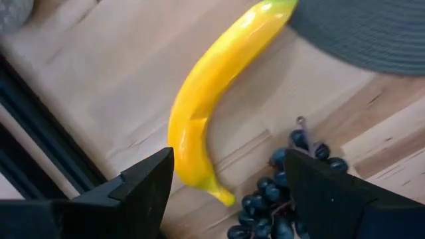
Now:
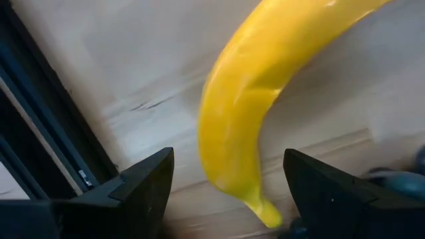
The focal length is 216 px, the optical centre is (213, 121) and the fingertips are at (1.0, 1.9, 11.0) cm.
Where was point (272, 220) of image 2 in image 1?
[228, 199]
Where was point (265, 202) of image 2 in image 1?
[222, 190]
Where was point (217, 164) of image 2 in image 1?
[185, 169]
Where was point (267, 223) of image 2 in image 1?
[224, 202]
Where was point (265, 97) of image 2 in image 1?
[199, 123]
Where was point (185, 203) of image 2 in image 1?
[172, 208]
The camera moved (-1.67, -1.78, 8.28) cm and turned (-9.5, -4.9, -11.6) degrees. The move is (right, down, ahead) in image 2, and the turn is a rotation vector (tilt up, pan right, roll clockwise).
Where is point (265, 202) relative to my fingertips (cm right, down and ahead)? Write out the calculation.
Match in image 1: (222, 190)
Lens distortion: small
Corrected for the turn = (222, 190) rotated by (9.5, 4.9, 11.6) degrees = (230, 155)
Parallax in y = 155 - 202 = -47 px
Pixels from centre = 155 - 121 = 34 px
Depth = (focal length * move down - pixels from centre * move ahead) / parallax = (216 * (-1.78) - 34 * 8.28) / (-47) = (-384.48 - 281.52) / (-47) = -666 / (-47) = 14.2 cm
Right of the camera = (x - centre x) * depth / focal length = (265 - 213) * 14.2 / 216 = 3.4 cm
Down from the camera = (y - centre y) * depth / focal length = (202 - 121) * 14.2 / 216 = 5.3 cm
Offset = (right, down, depth) - fingertips = (3.4, 5.3, 14.2) - (1.0, 1.9, 11.0) = (2.4, 3.4, 3.2) cm
Is that point where the fingertips would close? no
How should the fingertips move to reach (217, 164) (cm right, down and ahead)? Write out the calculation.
Match in image 1: (185, 169)
Lens distortion: small
Corrected for the turn = (185, 169) rotated by (9.5, 4.9, 11.6) degrees = (199, 128)
Parallax in y = 128 - 164 = -36 px
Pixels from centre = 128 - 121 = 7 px
Depth = (focal length * move down - pixels from centre * move ahead) / parallax = (216 * (-1.78) - 7 * 8.28) / (-36) = (-384.48 - 57.96) / (-36) = -442.44 / (-36) = 12.3 cm
Right of the camera = (x - centre x) * depth / focal length = (217 - 213) * 12.3 / 216 = 0.2 cm
Down from the camera = (y - centre y) * depth / focal length = (164 - 121) * 12.3 / 216 = 2.4 cm
Offset = (right, down, depth) - fingertips = (0.2, 2.4, 12.3) - (1.0, 1.9, 11.0) = (-0.8, 0.5, 1.3) cm
Is that point where the fingertips would close? maybe
